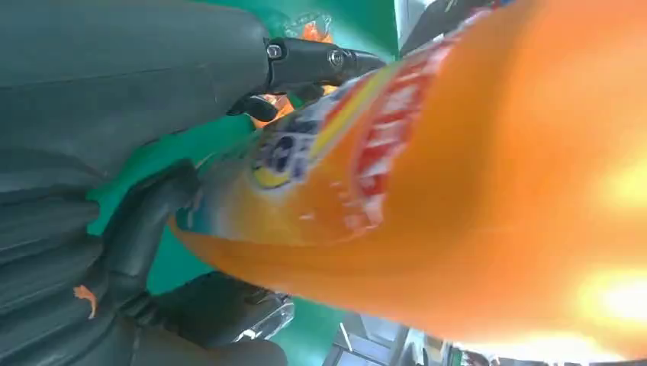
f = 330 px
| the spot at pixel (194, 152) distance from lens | 13 in |
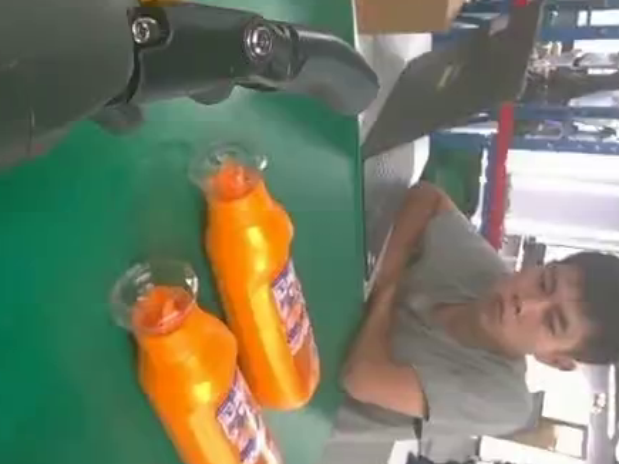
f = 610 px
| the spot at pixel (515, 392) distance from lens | 38 in |
